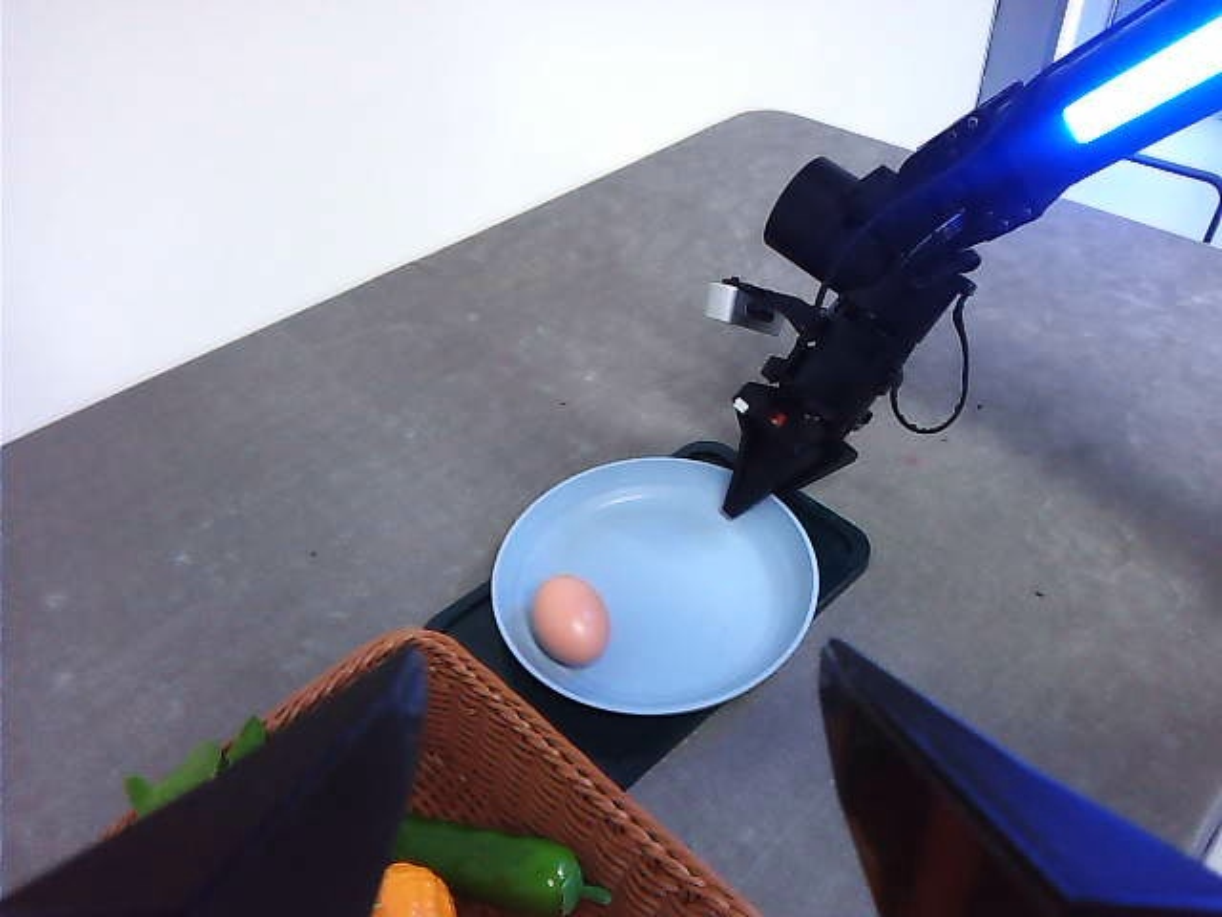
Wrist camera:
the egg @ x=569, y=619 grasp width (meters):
0.055
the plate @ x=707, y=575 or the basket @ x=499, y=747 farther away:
plate
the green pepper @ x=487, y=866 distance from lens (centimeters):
39.7
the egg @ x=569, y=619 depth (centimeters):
50.4
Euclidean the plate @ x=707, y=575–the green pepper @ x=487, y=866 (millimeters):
234
